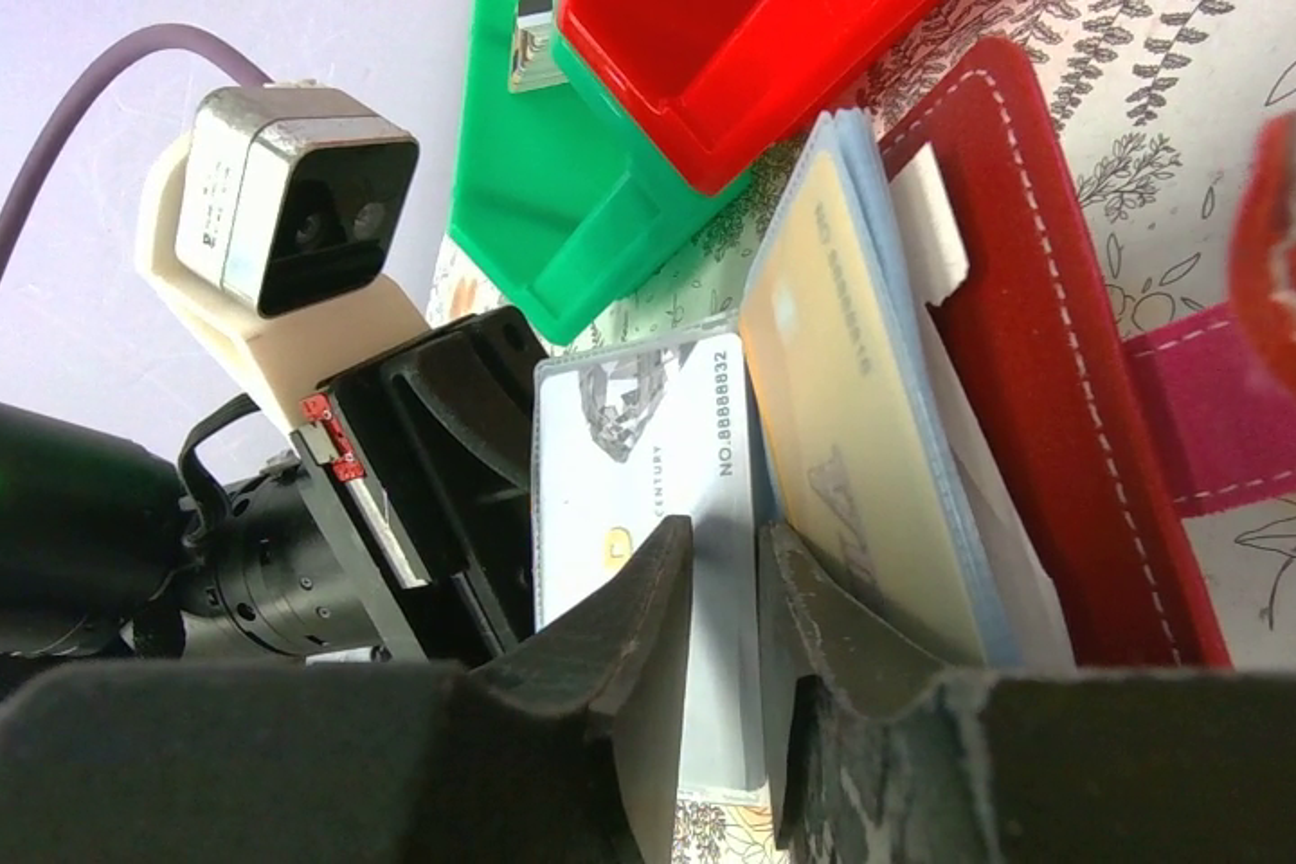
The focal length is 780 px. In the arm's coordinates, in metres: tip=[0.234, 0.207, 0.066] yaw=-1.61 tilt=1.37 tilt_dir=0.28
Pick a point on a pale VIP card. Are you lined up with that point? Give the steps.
Pale VIP card: pixel (643, 441)
Spot straight below the gripper: (943, 565)
Gap right in the image ≈ -0.013 m
Gap up in the image ≈ 0.021 m
Image right, in the arm's axes = (cos(yaw), sin(yaw)) = (cos(-1.61), sin(-1.61)) = (-0.039, -0.999)
Image up, in the arm's axes = (-sin(yaw), cos(yaw)) = (0.999, -0.039)
Move = gap right * image right + gap up * image up = -0.013 * (-0.039, -0.999) + 0.021 * (0.999, -0.039) = (0.021, 0.012) m
New position = tip + move = (0.234, 0.207) + (0.021, 0.012) = (0.255, 0.219) m
Distance to move = sqrt(0.021^2 + 0.012^2) = 0.024 m
Lined up (within 0.02 m)? 0.024 >= 0.02, so no
